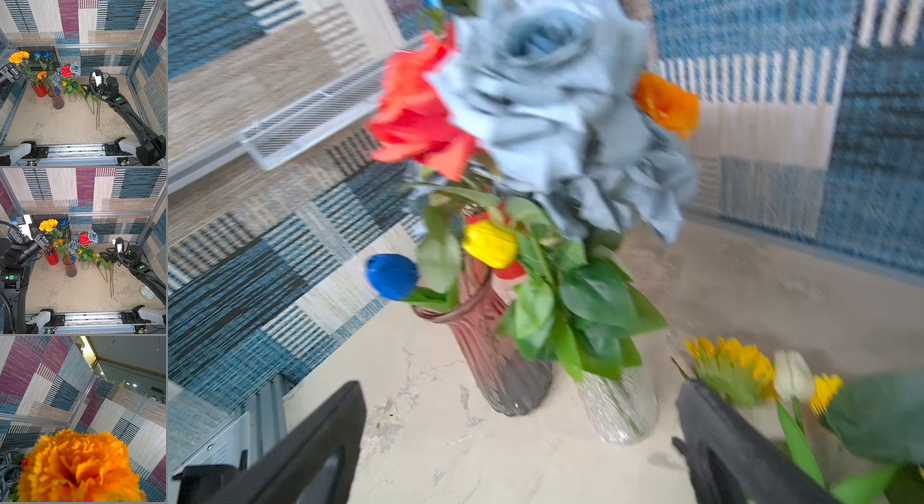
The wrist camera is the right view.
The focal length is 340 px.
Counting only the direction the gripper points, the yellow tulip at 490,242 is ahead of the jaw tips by 165 mm.
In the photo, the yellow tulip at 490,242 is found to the left of the gripper.
